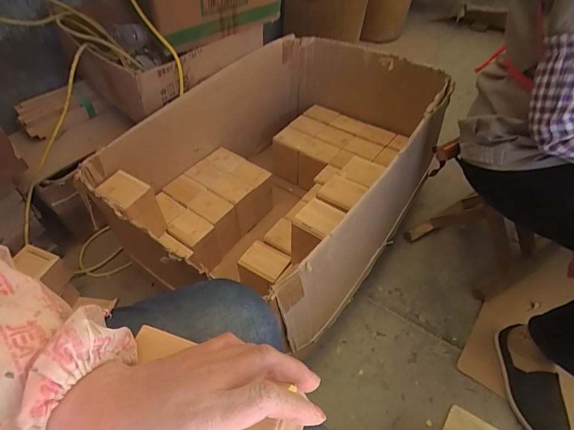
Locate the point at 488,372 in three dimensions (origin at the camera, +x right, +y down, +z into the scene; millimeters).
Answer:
(440, 345, 782)

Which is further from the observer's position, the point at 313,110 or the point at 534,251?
the point at 313,110

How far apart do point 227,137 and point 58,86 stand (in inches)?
19.43

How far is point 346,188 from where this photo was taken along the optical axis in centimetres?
77.3

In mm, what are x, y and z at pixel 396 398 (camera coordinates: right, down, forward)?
(232, 392, 750)

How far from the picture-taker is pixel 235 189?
36.41 inches

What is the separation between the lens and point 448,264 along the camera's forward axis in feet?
3.37

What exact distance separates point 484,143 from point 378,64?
1.623 ft

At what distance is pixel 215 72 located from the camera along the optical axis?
38.29 inches

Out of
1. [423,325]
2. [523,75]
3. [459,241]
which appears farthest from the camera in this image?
[459,241]

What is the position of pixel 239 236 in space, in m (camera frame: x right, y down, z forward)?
(-0.138, 0.063, 1.008)

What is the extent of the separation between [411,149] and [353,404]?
556 millimetres

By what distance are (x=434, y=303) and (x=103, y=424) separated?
84.6cm

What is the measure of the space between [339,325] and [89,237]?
2.452 feet

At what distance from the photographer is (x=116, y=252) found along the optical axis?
983mm

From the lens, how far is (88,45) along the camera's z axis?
84.8 centimetres

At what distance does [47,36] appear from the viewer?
90.7 cm

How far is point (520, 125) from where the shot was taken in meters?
0.61

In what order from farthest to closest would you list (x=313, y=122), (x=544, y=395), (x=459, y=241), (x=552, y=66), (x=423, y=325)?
(x=313, y=122) → (x=459, y=241) → (x=423, y=325) → (x=544, y=395) → (x=552, y=66)

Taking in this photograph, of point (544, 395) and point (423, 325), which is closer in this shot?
point (544, 395)

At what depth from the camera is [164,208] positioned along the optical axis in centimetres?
90.9

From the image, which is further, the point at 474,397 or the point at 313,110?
the point at 313,110

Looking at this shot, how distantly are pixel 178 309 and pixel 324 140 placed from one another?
0.84m
